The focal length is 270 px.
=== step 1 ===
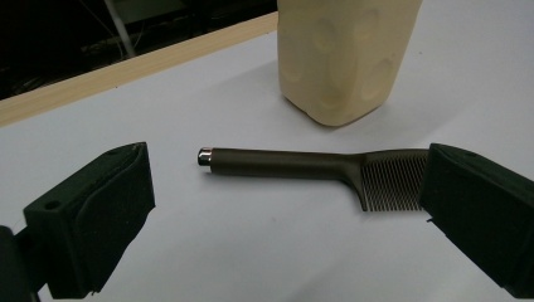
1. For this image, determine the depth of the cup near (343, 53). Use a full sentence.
The cup near (343, 53) is at a depth of 17.7 cm.
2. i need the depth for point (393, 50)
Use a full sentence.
Seen from the camera, point (393, 50) lies at a depth of 19.6 cm.
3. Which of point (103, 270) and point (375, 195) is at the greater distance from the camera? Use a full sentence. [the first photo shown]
Ranking point (103, 270) and point (375, 195) by depth, the farther comes out as point (375, 195).
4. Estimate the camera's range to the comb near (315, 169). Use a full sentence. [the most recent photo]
From the lens, the comb near (315, 169) is about 19.1 cm away.
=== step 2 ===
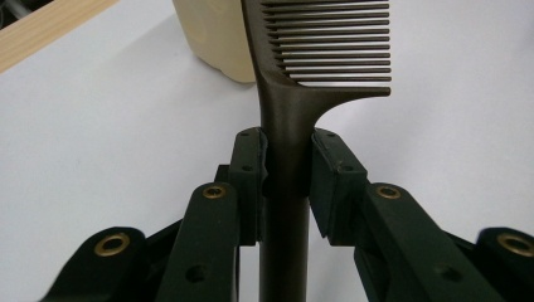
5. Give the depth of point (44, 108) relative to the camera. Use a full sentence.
The camera is separated from point (44, 108) by 22.5 cm.
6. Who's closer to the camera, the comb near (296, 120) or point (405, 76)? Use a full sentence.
Of the two, the comb near (296, 120) and point (405, 76), the one nearest the camera is the comb near (296, 120).
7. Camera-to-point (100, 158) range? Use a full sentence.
The camera sees point (100, 158) at a depth of 20.0 cm.
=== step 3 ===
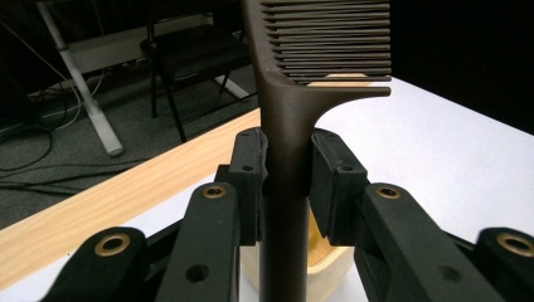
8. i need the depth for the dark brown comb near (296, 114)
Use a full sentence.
The dark brown comb near (296, 114) appears at a camera distance of 9.7 cm.
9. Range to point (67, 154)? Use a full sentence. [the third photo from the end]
From where the picture was taken, point (67, 154) is about 22.3 cm away.
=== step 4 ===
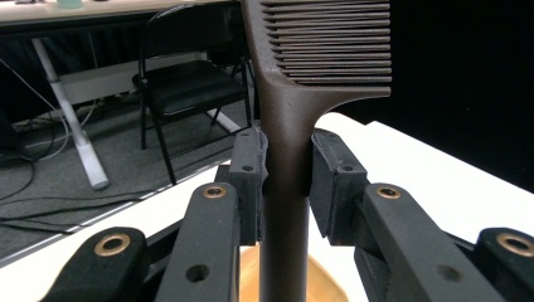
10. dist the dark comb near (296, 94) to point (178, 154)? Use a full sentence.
Measured in 3D, the distance from the dark comb near (296, 94) to point (178, 154) is 144.4 cm.
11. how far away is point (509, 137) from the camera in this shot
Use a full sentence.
The scene depth at point (509, 137) is 85.2 cm.
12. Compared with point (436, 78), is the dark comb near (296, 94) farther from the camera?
nope
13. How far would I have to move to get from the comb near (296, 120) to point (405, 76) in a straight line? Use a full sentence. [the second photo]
From the comb near (296, 120) to point (405, 76) it is 18.0 cm.
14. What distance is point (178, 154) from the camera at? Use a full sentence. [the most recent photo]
In camera coordinates, point (178, 154) has a depth of 145.6 cm.
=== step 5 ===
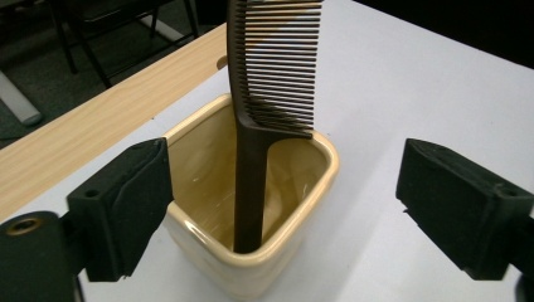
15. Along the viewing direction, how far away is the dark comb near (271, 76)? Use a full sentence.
Seen from the camera, the dark comb near (271, 76) lies at a depth of 13.7 cm.
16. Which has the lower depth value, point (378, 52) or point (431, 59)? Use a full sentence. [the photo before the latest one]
Of point (378, 52) and point (431, 59), the one in front from the camera's view is point (378, 52).
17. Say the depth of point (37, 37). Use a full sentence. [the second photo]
Looking through the camera, point (37, 37) is about 30.0 cm away.
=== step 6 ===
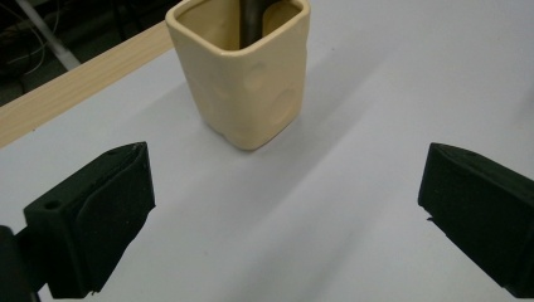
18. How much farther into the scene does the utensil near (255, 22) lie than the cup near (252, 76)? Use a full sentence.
Relative to the camera, the utensil near (255, 22) is deeper than the cup near (252, 76) by 3.3 cm.
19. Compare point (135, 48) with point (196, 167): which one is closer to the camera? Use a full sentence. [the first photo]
Checking point (135, 48) against point (196, 167), the one with less depth is point (196, 167).
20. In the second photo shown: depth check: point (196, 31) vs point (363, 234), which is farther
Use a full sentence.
Out of point (196, 31) and point (363, 234), the one further from the camera is point (196, 31).
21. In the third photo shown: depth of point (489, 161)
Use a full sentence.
In camera coordinates, point (489, 161) has a depth of 38.1 cm.
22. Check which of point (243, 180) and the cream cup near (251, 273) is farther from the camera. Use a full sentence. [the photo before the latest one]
Of point (243, 180) and the cream cup near (251, 273), the camera is farther from point (243, 180).
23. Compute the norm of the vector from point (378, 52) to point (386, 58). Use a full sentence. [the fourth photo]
Point (378, 52) and point (386, 58) are 0.3 cm apart.
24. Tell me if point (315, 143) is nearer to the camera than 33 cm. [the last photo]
yep
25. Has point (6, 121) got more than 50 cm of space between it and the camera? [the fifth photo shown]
yep
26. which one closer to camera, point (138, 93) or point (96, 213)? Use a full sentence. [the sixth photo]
When point (138, 93) and point (96, 213) are compared by distance to the camera, the closer is point (96, 213).
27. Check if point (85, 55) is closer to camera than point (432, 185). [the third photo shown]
nope
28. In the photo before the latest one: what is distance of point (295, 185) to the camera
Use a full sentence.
From the look of it, point (295, 185) is 18.9 cm from the camera.
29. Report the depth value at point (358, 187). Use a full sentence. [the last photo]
Point (358, 187) has a depth from the camera of 22.7 cm.
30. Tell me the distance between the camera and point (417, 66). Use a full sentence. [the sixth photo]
From the lens, point (417, 66) is about 30.6 cm away.
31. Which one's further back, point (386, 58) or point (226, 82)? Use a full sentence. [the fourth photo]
Of point (386, 58) and point (226, 82), the camera is farther from point (226, 82).
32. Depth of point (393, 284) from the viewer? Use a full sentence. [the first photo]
From where the picture was taken, point (393, 284) is about 14.7 cm away.
